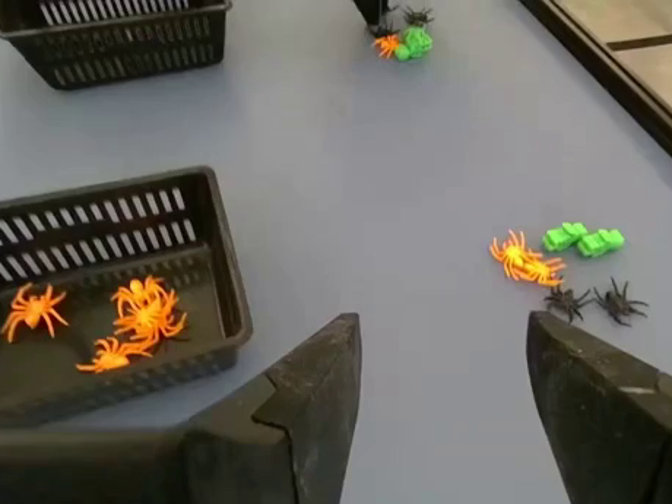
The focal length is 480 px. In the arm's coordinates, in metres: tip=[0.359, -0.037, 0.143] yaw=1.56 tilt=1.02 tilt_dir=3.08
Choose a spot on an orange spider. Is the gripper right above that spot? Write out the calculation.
Orange spider: at (34, 308)
Going straight down, the gripper lands at: (393, 489)
Offset right in the image: about -0.193 m
Offset up in the image: about 0.081 m
Image right, in the arm's axes = (cos(yaw), sin(yaw)) = (cos(1.56), sin(1.56)) = (0.011, 1.000)
Image up, in the arm's axes = (-sin(yaw), cos(yaw)) = (-1.000, 0.011)
Move = offset right * image right + offset up * image up = -0.193 * (0.011, 1.000) + 0.081 * (-1.000, 0.011) = (-0.083, -0.192) m
Goal = tip + move = (0.359, -0.037) + (-0.083, -0.192) = (0.276, -0.229) m
Length of the move = sqrt((-0.083)^2 + (-0.192)^2) = 0.209 m
Lined up (within 0.02 m)? 0.209 >= 0.02, so no
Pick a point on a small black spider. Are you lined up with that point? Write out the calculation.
Small black spider: at (614, 301)
Going straight down, the gripper lands at: (393, 489)
Offset right in the image: about 0.141 m
Offset up in the image: about 0.113 m
Image right, in the arm's axes = (cos(yaw), sin(yaw)) = (cos(1.56), sin(1.56)) = (0.011, 1.000)
Image up, in the arm's axes = (-sin(yaw), cos(yaw)) = (-1.000, 0.011)
Move = offset right * image right + offset up * image up = 0.141 * (0.011, 1.000) + 0.113 * (-1.000, 0.011) = (-0.111, 0.142) m
Goal = tip + move = (0.359, -0.037) + (-0.111, 0.142) = (0.248, 0.105) m
Length of the move = sqrt((-0.111)^2 + 0.142^2) = 0.180 m
Lined up (within 0.02 m)? 0.180 >= 0.02, so no
